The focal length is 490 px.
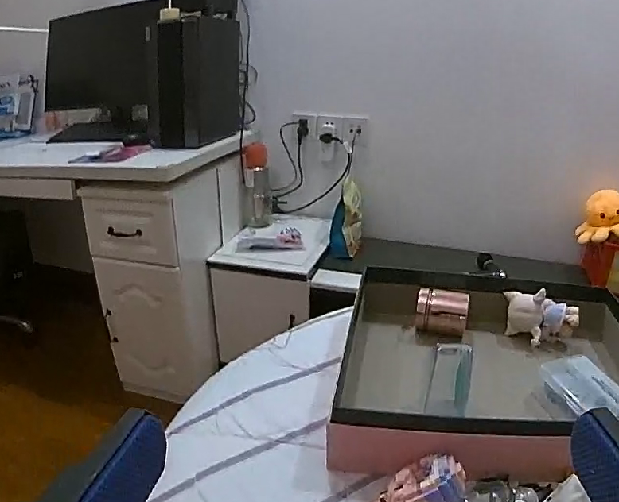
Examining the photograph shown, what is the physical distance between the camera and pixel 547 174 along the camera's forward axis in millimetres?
1376

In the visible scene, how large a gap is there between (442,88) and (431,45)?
137 mm

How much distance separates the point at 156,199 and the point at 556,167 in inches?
45.59

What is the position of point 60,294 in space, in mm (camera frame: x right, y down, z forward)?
(-1155, 186, 2047)

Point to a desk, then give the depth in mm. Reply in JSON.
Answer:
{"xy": [90, 161], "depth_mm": 1237}

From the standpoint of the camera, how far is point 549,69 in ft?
4.15

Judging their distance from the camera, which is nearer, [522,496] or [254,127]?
[522,496]

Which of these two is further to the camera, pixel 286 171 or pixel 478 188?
pixel 286 171

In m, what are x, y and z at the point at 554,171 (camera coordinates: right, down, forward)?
(0.748, -0.255, 1.365)

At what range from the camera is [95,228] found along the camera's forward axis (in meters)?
1.25

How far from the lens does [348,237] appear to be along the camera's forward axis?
1445mm

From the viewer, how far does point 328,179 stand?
1.58 metres

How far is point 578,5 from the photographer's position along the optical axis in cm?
116.4

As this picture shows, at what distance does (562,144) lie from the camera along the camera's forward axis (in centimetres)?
133.0

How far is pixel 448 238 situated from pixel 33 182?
130.1 centimetres

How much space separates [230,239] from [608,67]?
4.177 ft

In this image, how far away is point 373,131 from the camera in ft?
4.91

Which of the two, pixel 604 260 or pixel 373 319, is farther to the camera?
pixel 604 260
